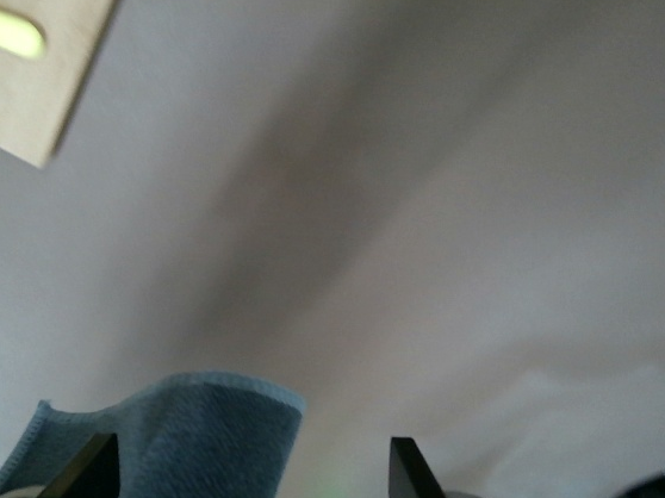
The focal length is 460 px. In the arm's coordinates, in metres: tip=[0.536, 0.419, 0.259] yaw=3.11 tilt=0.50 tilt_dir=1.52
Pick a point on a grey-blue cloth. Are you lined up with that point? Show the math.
Grey-blue cloth: pixel (206, 439)
Going straight down, the gripper lands at: (259, 398)
Error right in the picture ≈ -0.018 m
Error up in the picture ≈ -0.001 m
Picture right, in the arm's axes = (cos(yaw), sin(yaw)) = (cos(3.11), sin(3.11)) = (-1.000, 0.032)
Picture up, in the arm's axes = (-sin(yaw), cos(yaw)) = (-0.032, -1.000)
Move = error right * picture right + error up * picture up = -0.018 * (-1.000, 0.032) + (-0.001) * (-0.032, -1.000) = (0.018, 0.000) m
Goal = tip + move = (0.536, 0.419) + (0.018, 0.000) = (0.554, 0.419) m
Distance to move = sqrt(0.018^2 + 0.000^2) = 0.018 m
Lined up (within 0.02 m)? 0.018 < 0.02, so yes
